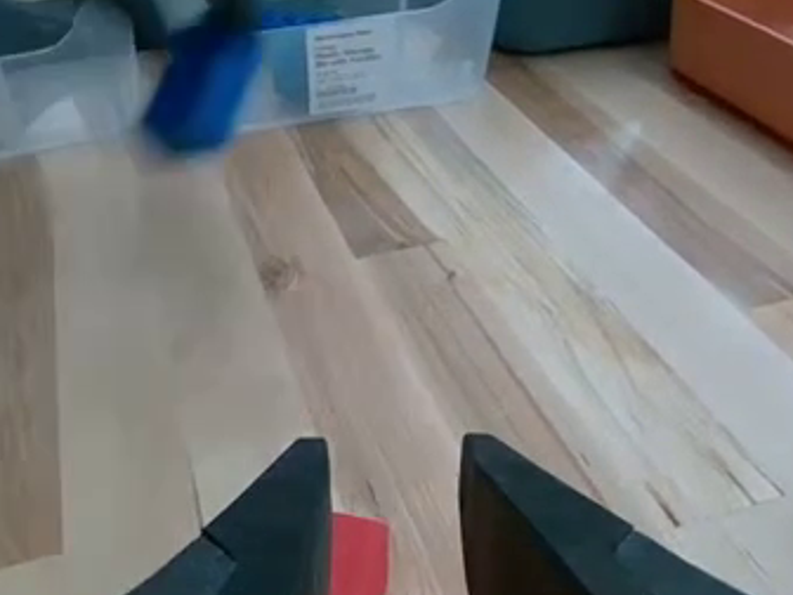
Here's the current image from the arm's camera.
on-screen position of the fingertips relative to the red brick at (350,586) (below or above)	above
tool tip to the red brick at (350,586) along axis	2.4 inches
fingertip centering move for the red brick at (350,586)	0.1 inches left; 2.6 inches down
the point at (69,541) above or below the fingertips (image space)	below
